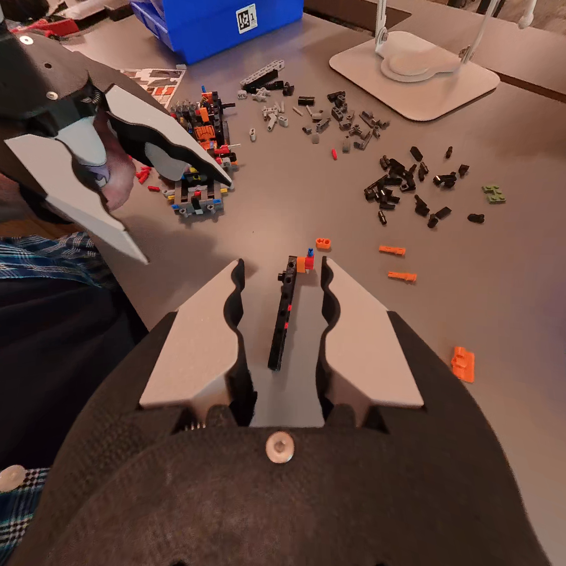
is the short orange connector near (323,243) further away than 10cm from cam
Answer:
Yes
Estimate, in the real 3D scene, the distance from the short orange connector near (323,243) to the blue plastic bin near (214,30). Use a full sentence.
Answer:
The distance of the short orange connector near (323,243) from the blue plastic bin near (214,30) is about 47.8cm.
Tell me how far into the scene the blue plastic bin near (214,30) sits, measured from the camera. Use a full sentence.
Answer:
The blue plastic bin near (214,30) appears at a camera distance of 42.6cm.
For this image, determine the depth of the grey tabletop near (275,214). Use a full sentence.
Answer:
The grey tabletop near (275,214) has a depth from the camera of 27.9cm.
Could you estimate how far the partly built orange-and-black model near (206,134) is from the camera? Use a full sentence.
Answer:
Relative to the camera, the partly built orange-and-black model near (206,134) sits at a depth of 31.5cm.
Let me check the distance from the partly built orange-and-black model near (206,134) to the grey tabletop near (275,214). Use a full sentence.
Answer:
Between the partly built orange-and-black model near (206,134) and the grey tabletop near (275,214), the distance is 15.3cm.
